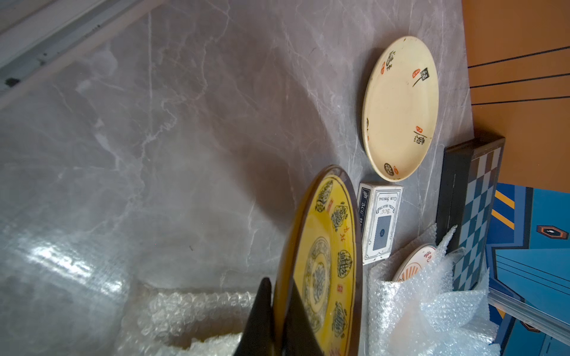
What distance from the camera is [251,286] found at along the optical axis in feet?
0.59

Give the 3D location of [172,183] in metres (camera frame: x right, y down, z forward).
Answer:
(-0.072, 0.005, 0.136)

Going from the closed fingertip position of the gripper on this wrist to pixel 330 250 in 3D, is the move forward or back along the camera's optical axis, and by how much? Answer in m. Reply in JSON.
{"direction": "forward", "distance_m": 0.063}

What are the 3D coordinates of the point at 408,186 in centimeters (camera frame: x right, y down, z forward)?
(19.5, 1.6, 30.0)

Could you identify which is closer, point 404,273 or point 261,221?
point 261,221

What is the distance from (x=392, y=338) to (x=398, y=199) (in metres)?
0.19

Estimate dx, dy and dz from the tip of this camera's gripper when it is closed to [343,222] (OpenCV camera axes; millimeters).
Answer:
(52, -14, 67)

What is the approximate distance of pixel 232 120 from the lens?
0.489 feet

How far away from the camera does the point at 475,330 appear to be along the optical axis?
14.49 inches

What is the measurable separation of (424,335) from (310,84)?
1.030ft

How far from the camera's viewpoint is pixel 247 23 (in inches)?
5.64

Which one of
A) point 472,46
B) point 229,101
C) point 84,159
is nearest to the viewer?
point 84,159

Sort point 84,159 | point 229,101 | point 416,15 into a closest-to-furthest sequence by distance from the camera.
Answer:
point 84,159
point 229,101
point 416,15

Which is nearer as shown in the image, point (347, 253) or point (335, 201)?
point (335, 201)

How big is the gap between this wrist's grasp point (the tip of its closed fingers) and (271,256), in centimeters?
9.5

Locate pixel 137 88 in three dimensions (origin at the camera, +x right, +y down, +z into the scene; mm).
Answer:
(-84, -48, 119)

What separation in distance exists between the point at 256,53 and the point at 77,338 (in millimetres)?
212

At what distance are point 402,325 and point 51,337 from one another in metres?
0.36

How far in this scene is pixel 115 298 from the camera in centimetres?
13.0

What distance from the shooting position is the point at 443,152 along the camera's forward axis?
1.120 feet

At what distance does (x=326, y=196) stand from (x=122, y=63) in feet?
0.47

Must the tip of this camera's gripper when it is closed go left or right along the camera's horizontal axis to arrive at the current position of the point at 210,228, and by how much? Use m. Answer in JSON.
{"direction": "left", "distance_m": 0.053}

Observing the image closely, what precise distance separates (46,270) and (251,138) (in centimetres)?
14.1

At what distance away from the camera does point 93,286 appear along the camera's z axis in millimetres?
123

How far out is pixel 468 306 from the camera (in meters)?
0.33

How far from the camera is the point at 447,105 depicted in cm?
32.1

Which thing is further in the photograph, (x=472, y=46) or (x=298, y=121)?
(x=472, y=46)
